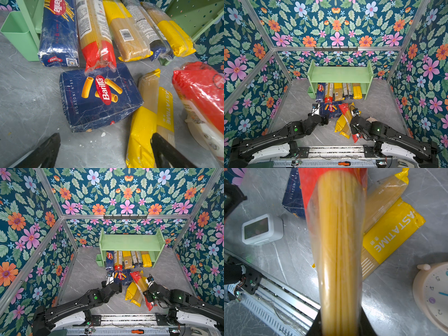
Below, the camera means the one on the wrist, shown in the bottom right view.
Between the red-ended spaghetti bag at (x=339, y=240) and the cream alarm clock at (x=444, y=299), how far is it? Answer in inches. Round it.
10 inches.
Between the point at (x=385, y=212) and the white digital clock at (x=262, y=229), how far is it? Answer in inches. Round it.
14 inches.
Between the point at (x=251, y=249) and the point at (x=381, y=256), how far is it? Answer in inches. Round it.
19 inches.
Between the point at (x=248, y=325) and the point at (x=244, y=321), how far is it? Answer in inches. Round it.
1 inch.
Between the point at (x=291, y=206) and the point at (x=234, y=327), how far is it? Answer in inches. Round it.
18 inches.
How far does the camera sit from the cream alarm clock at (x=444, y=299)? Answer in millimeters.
170 millimeters.
